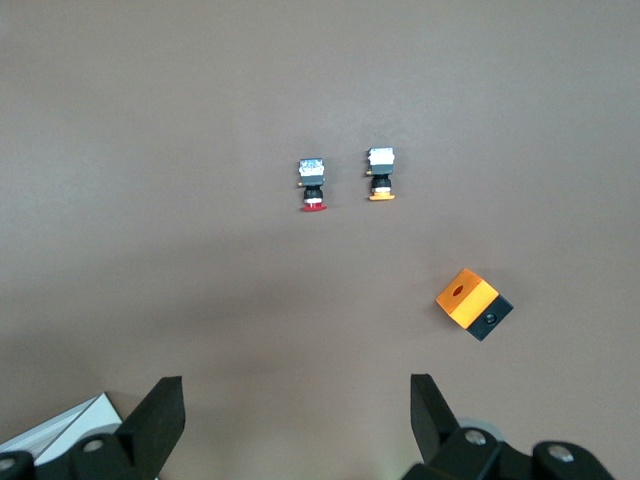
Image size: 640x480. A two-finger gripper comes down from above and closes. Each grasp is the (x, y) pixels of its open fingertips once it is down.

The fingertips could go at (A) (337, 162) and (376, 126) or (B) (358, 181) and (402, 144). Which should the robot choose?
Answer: B

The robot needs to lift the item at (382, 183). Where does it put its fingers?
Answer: [[361, 174], [396, 173]]

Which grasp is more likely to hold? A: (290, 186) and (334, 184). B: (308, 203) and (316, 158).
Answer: A

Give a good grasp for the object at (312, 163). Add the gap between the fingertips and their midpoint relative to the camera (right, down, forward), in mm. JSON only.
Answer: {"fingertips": [[296, 187], [329, 184]], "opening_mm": 52, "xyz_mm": [-14, -85, 596]}

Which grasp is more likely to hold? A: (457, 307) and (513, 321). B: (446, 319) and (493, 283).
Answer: B

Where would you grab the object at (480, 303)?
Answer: [[454, 324], [494, 284]]

